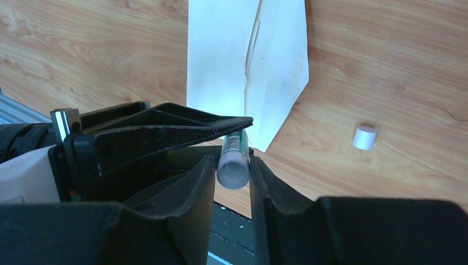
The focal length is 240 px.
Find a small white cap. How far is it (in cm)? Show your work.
Position in the image: (366, 132)
Endpoints: (361, 148), (368, 126)
Span in pixels = sqrt((368 - 361)^2 + (148 - 126)^2) = 23 px
True span ≈ 2.6 cm
Distance = focal length * true span / span in pixels = 240 * 2.6 / 23 = 27.1 cm
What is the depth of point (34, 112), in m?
0.502
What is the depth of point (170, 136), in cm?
15.6
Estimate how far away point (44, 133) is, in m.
0.158
